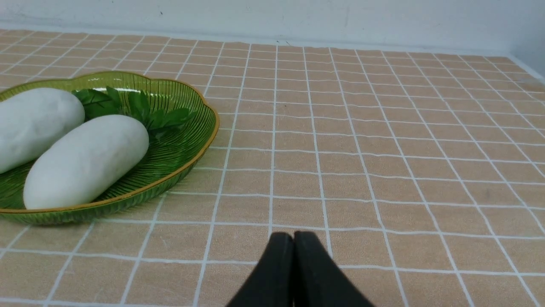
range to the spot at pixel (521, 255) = 32 cm.
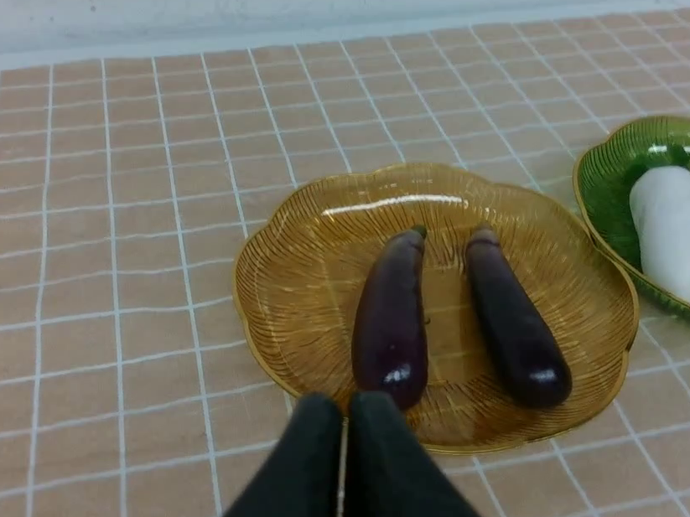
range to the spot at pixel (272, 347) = 46 cm.
